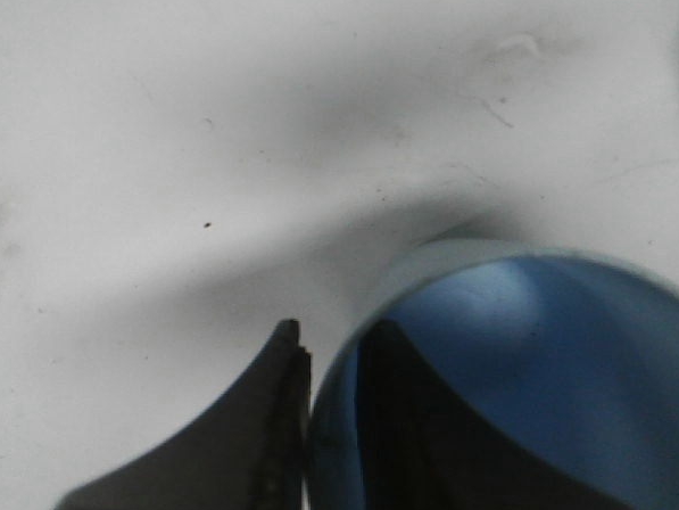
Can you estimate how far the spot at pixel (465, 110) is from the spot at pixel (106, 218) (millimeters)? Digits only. 113
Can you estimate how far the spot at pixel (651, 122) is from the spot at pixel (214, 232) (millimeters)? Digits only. 133
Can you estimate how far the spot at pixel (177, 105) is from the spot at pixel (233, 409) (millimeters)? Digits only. 108
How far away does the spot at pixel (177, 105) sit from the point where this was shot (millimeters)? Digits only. 165
